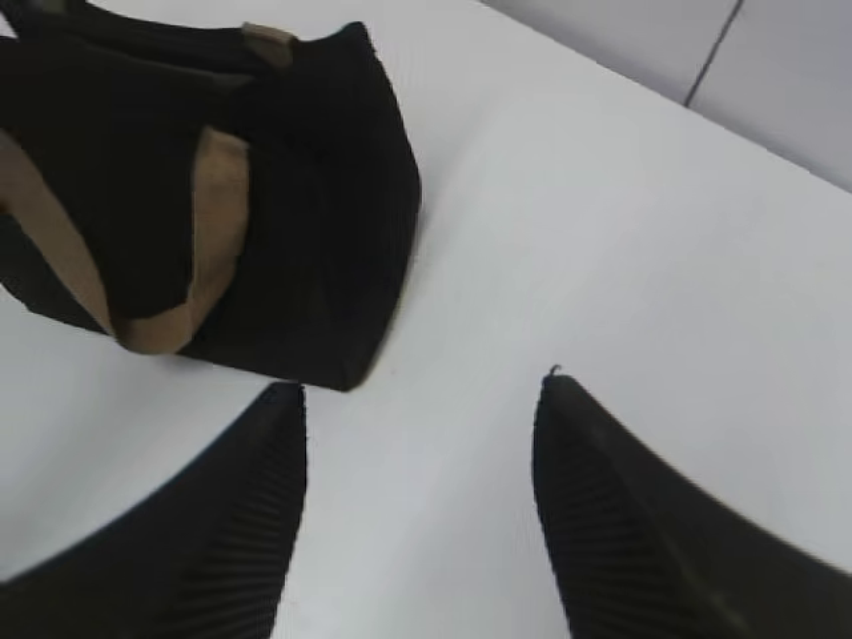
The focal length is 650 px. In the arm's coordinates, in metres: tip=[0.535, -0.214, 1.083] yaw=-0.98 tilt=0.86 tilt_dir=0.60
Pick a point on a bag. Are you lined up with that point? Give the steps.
Bag: at (292, 201)
Spot straight below the gripper: (415, 546)
Gap right in the picture ≈ -0.058 m
Gap up in the picture ≈ 0.141 m
Picture right, in the arm's axes = (cos(yaw), sin(yaw)) = (cos(-0.98), sin(-0.98)) = (0.557, -0.830)
Picture up, in the arm's axes = (-sin(yaw), cos(yaw)) = (0.830, 0.557)
Move = gap right × picture right + gap up × picture up = -0.058 × (0.557, -0.830) + 0.141 × (0.830, 0.557) = (0.085, 0.127) m
Goal = tip + move = (0.535, -0.214) + (0.085, 0.127) = (0.620, -0.087) m
Distance to move = √(0.085² + 0.127²) = 0.153 m
Lined up (within 0.02 m)? 0.153 ≥ 0.02, so no
